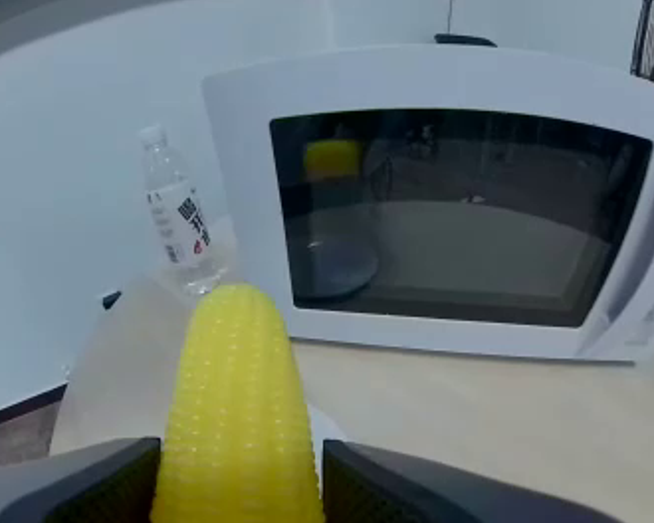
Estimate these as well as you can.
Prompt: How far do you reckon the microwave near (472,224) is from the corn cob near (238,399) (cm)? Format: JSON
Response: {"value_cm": 20}

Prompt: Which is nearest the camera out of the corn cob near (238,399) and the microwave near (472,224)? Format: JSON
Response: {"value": "corn cob"}

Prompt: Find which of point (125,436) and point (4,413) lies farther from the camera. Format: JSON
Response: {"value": "point (4,413)"}

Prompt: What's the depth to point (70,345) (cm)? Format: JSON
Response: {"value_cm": 88}

